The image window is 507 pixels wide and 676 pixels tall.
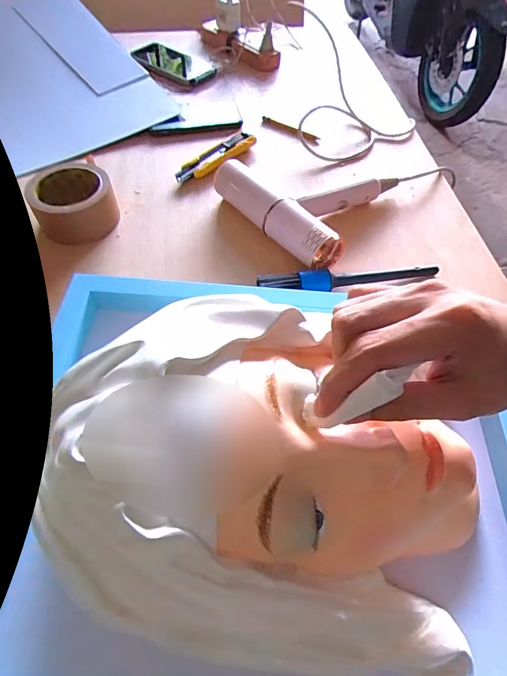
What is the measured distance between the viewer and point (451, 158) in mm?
1929

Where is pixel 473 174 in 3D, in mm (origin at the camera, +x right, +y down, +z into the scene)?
(1050, -781, 1877)

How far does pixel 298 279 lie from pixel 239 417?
0.24m

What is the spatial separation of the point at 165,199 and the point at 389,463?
17.92 inches

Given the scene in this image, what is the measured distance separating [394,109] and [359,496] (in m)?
0.76

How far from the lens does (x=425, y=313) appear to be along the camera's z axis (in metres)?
0.19

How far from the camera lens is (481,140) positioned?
79.65 inches

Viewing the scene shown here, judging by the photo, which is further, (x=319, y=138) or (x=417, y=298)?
(x=319, y=138)

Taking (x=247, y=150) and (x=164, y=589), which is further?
(x=247, y=150)

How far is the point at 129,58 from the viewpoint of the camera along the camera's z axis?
0.69 metres

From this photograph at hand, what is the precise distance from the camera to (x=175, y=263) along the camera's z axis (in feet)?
1.60

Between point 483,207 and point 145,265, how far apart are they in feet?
5.96

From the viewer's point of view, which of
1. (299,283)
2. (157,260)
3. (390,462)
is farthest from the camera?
(157,260)

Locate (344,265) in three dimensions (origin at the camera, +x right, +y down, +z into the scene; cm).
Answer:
(10.9, -8.8, 47.4)

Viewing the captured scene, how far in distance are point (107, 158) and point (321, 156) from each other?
31.4 cm

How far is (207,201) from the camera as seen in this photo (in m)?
0.53

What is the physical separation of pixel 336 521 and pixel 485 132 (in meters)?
2.46

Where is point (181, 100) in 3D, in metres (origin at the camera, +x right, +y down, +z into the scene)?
(-0.124, -0.407, 0.673)

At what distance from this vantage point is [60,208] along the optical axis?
44.8cm

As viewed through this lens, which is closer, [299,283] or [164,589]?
[164,589]

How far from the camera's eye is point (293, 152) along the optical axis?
23.43 inches

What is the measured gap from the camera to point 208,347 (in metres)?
0.26

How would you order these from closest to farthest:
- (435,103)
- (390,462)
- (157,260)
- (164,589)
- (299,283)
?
(164,589) < (390,462) < (299,283) < (157,260) < (435,103)
